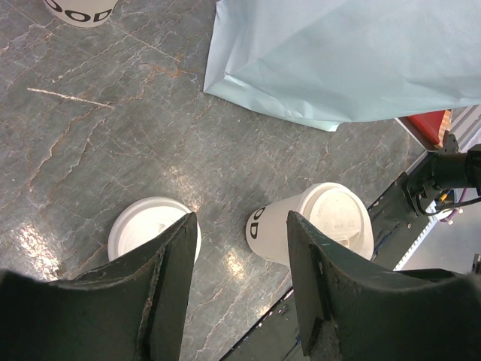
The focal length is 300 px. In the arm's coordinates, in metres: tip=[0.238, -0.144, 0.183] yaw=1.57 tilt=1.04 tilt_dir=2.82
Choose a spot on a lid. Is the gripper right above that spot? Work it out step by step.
Lid: at (152, 214)
Going straight down, the gripper lands at: (170, 212)
Gap right in the image ≈ -0.015 m
Gap up in the image ≈ -0.002 m
Image right, in the arm's axes = (cos(yaw), sin(yaw)) = (cos(1.57), sin(1.57)) = (0.001, 1.000)
Image up, in the arm's axes = (-sin(yaw), cos(yaw)) = (-1.000, 0.001)
Move = gap right × image right + gap up × image up = -0.015 × (0.001, 1.000) + (-0.002) × (-1.000, 0.001) = (0.002, -0.015) m
Target = tip + move = (0.238, -0.144) + (0.002, -0.015) = (0.240, -0.159) m
Distance to move = √(0.002² + (-0.015)²) = 0.015 m
Lined up (within 0.02 m)? 0.015 < 0.02, so yes
